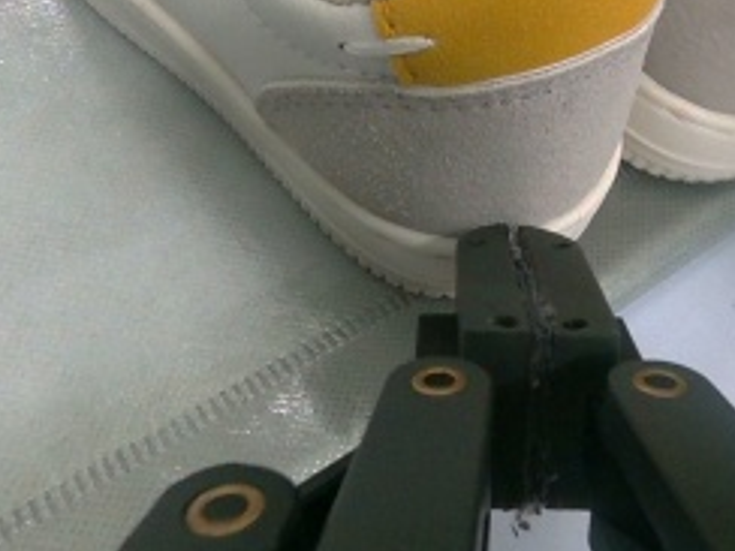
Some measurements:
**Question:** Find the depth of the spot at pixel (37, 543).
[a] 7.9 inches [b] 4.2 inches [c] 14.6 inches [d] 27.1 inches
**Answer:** b

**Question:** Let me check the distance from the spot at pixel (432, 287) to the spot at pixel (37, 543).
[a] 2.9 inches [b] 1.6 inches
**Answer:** a

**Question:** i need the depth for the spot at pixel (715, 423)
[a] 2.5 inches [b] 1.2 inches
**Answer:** a

